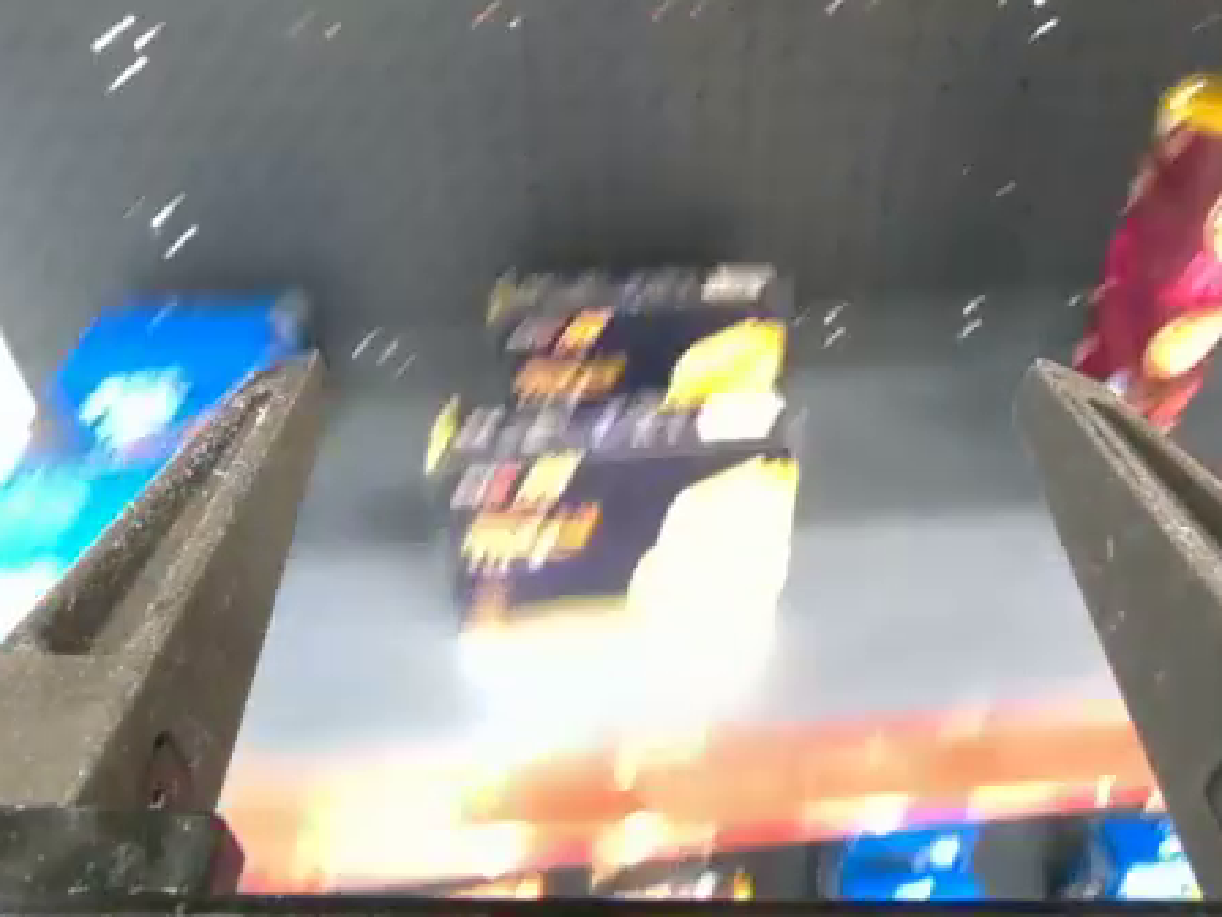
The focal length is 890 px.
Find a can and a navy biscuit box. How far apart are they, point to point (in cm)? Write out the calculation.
Can: at (1163, 301), depth ~ 48.2 cm
Navy biscuit box: at (672, 331), depth ~ 49.5 cm
Gap in the image plane ~ 26.8 cm
Depth gap = 49.5 - 48.2 = 1.3 cm
Distance = sqrt(gap in the image plane**2 + depth gap**2) = sqrt(26.8**2 + 1.3**2) = 26.8 cm
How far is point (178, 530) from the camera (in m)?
0.091
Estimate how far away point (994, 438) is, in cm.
54.9
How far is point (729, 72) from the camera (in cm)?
55.3
